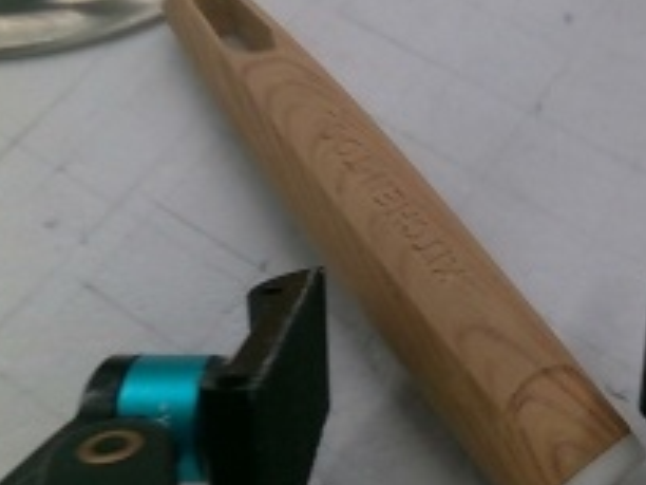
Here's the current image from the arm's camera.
Guess how far point column 308, row 42 is from the lens. Tell me briefly. I'd say 150 mm.
How far are point column 546, row 347 and point column 524, row 39 from each other? Tell me briefly. Just about 80 mm.
Which object lies further away from the lens, point column 235, row 381 or point column 524, row 39? Tell me briefly. The farther one is point column 524, row 39.
Check if point column 546, row 347 is closer to camera than point column 457, row 61. Write 1 for yes and 0 for no. 1
Check whether the distance from the camera to point column 530, row 229 exceeds 50 mm. Write 1 for yes and 0 for no. 1
Given 40 mm, is point column 543, row 400 nearer the camera than that? Write 1 for yes and 0 for no. 0
